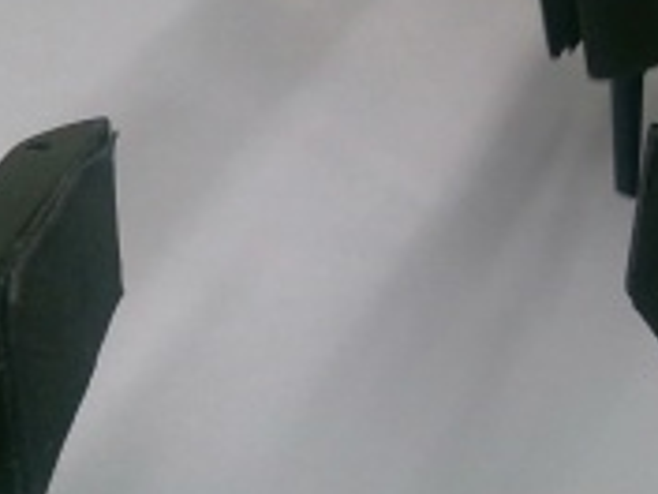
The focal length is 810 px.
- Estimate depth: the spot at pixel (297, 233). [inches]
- The spot at pixel (297, 233) sits about 8.2 inches away.
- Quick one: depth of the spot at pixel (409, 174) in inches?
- Estimated at 9.1 inches.
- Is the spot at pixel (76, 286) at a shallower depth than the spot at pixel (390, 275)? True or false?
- True
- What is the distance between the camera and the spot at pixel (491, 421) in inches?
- That's 8.3 inches.
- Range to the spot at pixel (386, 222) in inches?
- Depth: 8.7 inches.
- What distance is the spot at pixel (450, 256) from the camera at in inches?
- 8.9 inches, roughly.
